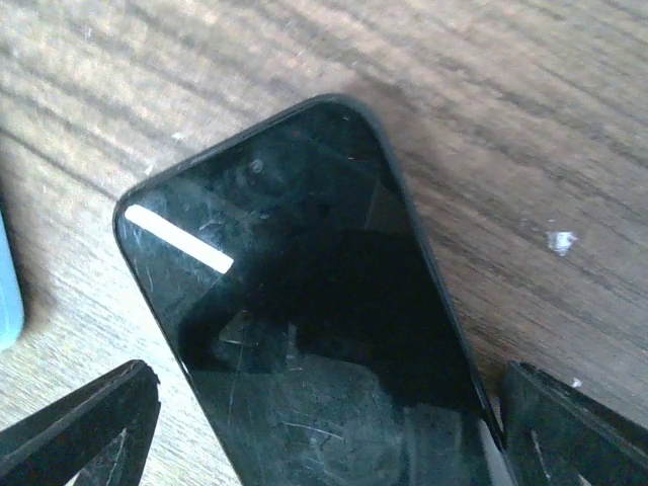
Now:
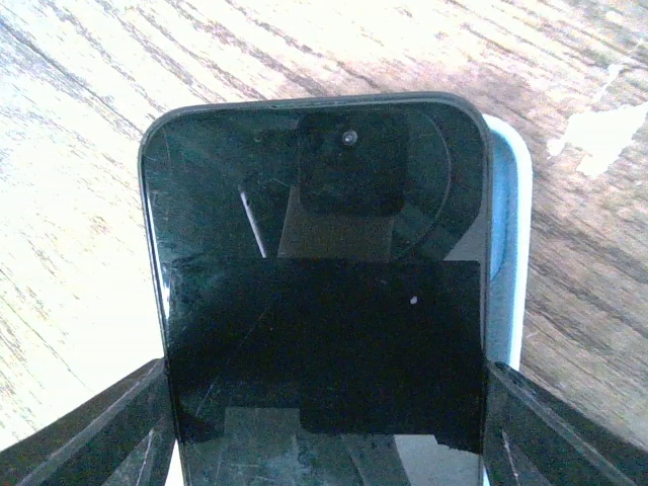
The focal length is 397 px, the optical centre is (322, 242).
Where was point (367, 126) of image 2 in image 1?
moved
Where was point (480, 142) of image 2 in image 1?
moved
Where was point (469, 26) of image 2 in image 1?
out of view
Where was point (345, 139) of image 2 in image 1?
moved
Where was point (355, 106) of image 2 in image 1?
moved
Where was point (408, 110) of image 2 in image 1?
moved
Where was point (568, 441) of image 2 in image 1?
on the gripper
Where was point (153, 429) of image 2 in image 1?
on the gripper
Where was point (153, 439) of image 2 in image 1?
on the gripper
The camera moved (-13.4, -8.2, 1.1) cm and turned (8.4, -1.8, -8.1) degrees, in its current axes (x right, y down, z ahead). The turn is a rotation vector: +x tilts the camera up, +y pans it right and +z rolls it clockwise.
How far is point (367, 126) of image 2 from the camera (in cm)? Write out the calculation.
In image 1: it moved, so can't triangulate
Depth by eye ~ 8.3 cm
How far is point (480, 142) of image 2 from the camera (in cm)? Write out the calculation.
In image 1: it moved, so can't triangulate
Depth by eye ~ 8.1 cm
